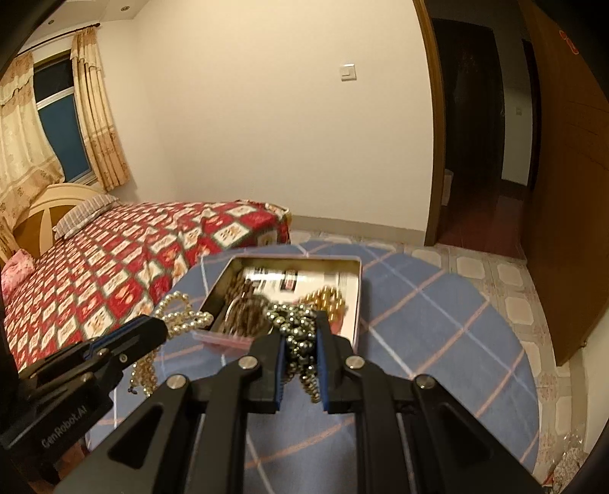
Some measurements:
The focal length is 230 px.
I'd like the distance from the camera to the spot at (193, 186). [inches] 76.8
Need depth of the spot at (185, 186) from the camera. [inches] 78.5
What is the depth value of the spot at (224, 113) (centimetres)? 136.0
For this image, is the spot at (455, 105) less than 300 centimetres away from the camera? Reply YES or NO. YES
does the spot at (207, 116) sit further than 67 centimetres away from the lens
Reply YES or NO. YES
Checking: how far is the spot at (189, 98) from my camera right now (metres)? 1.371
